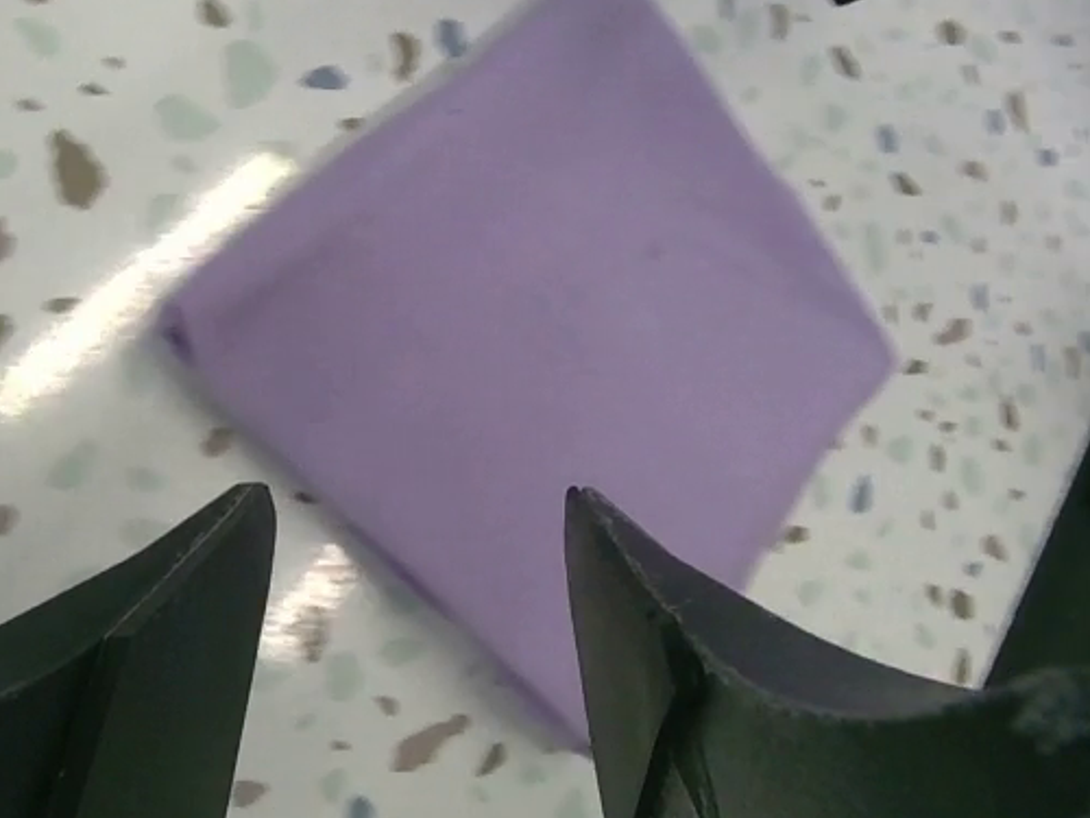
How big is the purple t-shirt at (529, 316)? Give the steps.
Real size ~ 24.0 cm
Edge pixels: (372, 129), (746, 575)
Apparent size = sqrt((746 - 372)**2 + (575 - 129)**2) = 582 px
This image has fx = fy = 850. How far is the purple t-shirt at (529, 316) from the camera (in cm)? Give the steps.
Distance from the camera = focal length * real size / apparent size = 850 * 24.0 / 582 = 35.1 cm
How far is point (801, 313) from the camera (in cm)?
39.5
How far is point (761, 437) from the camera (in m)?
0.38
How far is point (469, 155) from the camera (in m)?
0.32
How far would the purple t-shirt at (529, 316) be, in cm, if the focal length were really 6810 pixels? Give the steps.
Distance from the camera = focal length * real size / apparent size = 6810 * 24.0 / 582 = 280.8 cm
